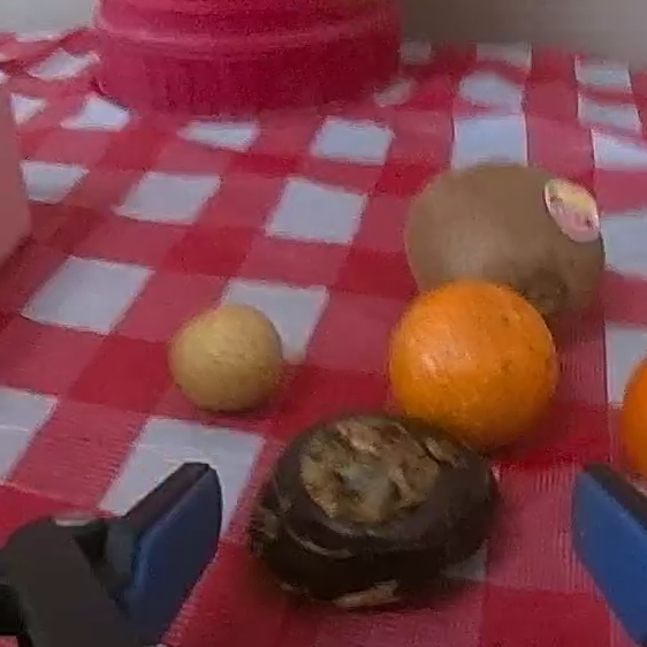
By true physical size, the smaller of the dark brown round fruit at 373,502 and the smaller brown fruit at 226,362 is the smaller brown fruit.
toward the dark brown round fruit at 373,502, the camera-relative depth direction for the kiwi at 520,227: closer
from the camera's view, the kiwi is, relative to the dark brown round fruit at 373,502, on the right.
